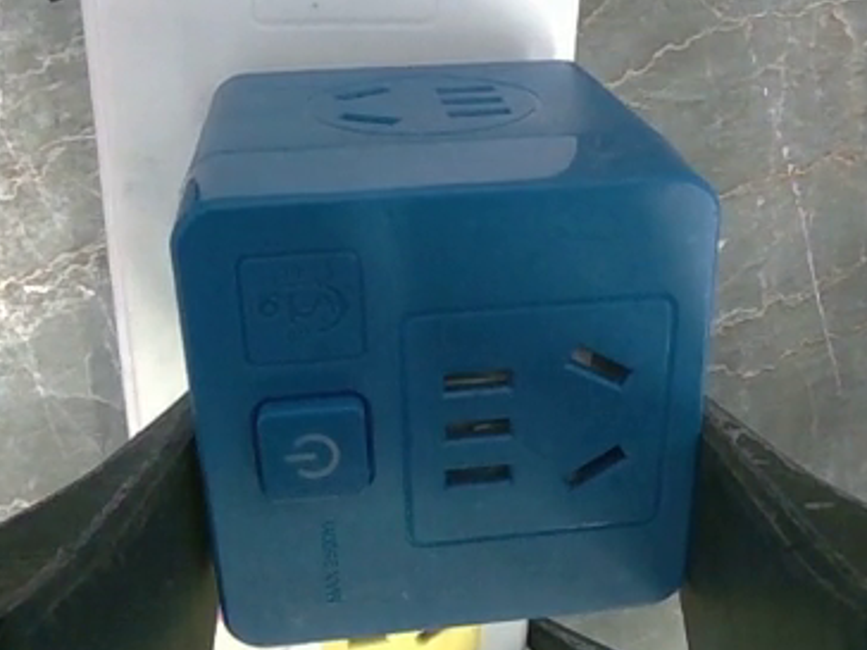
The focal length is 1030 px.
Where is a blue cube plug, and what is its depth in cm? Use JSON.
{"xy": [448, 227], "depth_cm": 10.8}
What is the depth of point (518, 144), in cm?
12.0
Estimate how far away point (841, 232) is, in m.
0.239
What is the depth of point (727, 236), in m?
0.231
